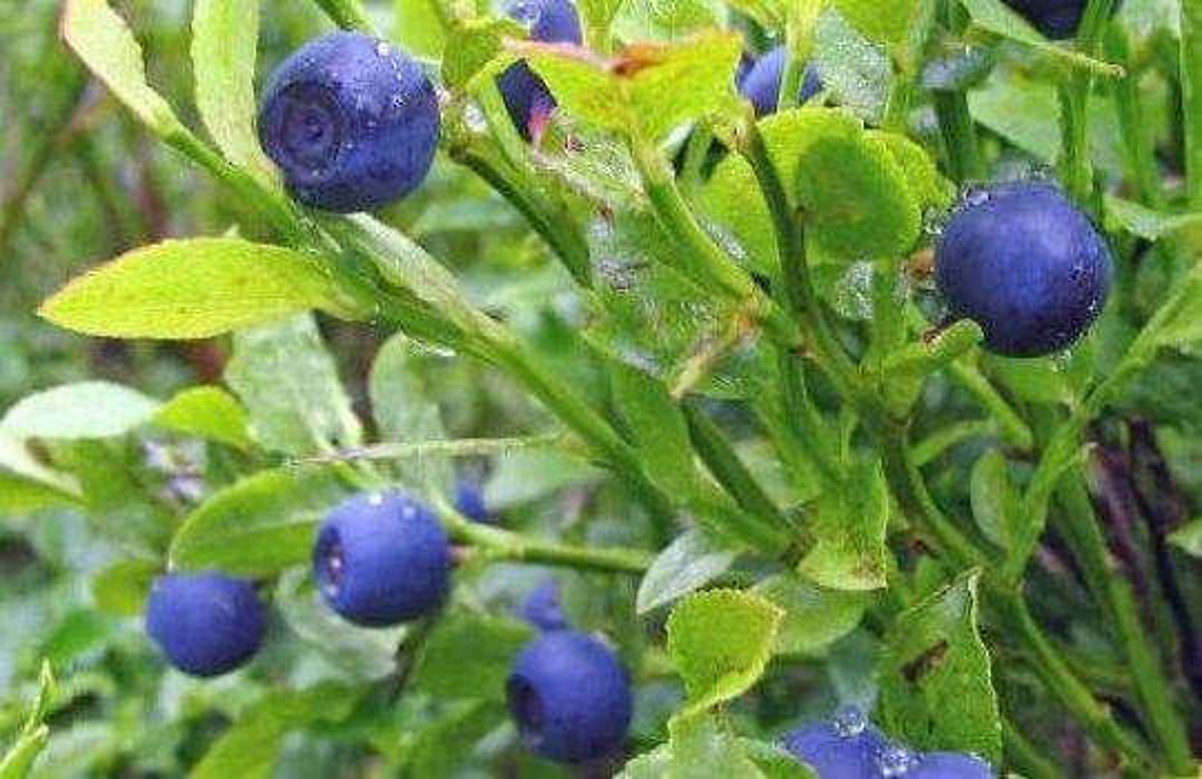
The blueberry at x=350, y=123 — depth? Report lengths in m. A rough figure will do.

0.14 m

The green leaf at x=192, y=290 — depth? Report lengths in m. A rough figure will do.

0.15 m

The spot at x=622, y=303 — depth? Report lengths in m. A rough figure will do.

0.15 m

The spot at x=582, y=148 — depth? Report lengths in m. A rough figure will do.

0.14 m

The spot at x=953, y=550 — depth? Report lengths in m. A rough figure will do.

0.16 m

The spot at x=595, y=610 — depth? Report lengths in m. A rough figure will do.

0.20 m

